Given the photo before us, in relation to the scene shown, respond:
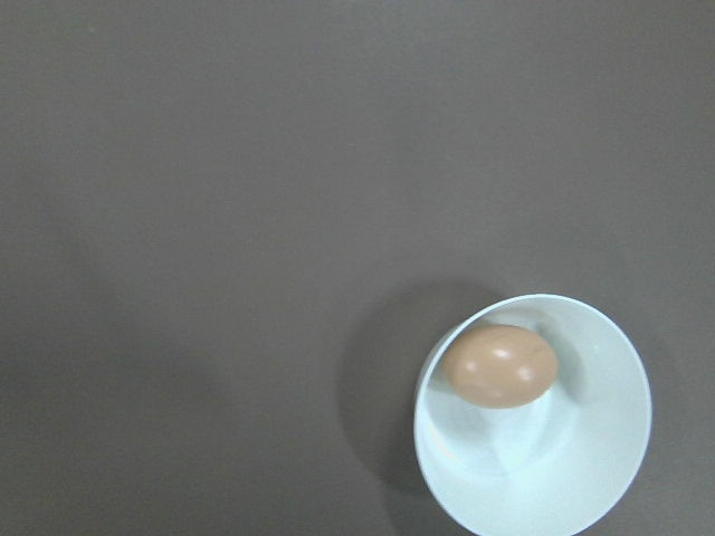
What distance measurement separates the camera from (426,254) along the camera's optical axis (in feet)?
0.959

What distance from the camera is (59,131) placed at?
0.265 meters

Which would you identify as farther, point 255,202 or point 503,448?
point 503,448

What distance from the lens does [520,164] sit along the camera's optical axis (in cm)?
30.2

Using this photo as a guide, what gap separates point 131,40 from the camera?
0.271 m

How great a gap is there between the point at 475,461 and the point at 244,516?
0.131 metres

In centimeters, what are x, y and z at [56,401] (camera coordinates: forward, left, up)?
(26.3, 15.3, -6.6)

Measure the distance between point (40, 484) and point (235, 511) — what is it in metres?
0.099

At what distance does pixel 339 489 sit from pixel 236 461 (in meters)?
0.058

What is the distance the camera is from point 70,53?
0.267m

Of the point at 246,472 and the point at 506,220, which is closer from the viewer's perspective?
the point at 246,472

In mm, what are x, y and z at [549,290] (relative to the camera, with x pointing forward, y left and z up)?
(310, -114, -12)

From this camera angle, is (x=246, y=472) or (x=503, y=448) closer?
(x=246, y=472)

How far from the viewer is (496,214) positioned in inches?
11.80

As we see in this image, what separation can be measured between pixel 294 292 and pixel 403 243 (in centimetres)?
6.6

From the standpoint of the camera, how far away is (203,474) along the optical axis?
10.84 inches

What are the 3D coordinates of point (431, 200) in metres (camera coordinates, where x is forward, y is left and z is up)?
(0.293, -0.042, 0.040)

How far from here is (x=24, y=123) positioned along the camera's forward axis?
263 mm

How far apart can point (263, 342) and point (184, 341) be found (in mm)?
40

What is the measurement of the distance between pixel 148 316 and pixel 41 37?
15.3 cm

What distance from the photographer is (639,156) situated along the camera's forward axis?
0.313 m
